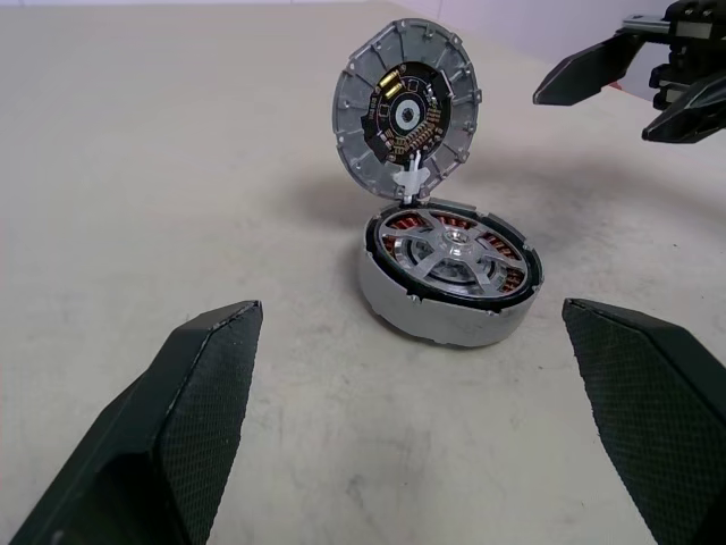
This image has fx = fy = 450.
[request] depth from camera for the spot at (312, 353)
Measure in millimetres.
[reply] 196
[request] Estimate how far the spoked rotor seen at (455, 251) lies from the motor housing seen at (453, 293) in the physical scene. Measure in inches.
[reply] 1.2
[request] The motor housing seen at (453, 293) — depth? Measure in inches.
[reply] 7.3
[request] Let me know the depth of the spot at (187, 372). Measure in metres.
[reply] 0.066
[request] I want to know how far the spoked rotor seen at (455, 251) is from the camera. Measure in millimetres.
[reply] 207
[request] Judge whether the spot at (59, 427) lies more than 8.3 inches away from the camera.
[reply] No
